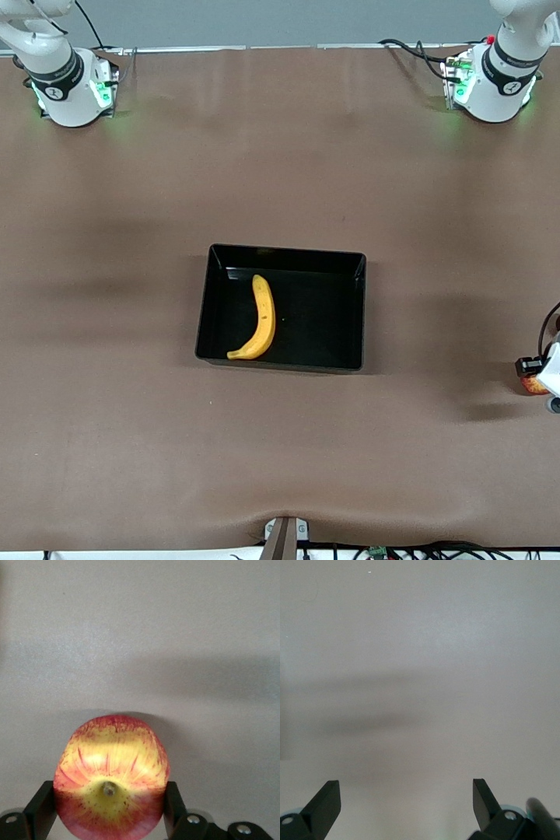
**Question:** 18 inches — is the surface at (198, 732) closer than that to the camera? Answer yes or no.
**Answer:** yes

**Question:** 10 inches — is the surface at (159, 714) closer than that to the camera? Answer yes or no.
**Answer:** yes

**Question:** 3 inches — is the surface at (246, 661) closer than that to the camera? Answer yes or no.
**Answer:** no

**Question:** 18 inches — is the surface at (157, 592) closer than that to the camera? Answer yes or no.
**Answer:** yes

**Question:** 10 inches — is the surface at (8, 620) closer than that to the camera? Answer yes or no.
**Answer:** yes

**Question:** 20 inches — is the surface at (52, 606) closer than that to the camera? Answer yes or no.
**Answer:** yes

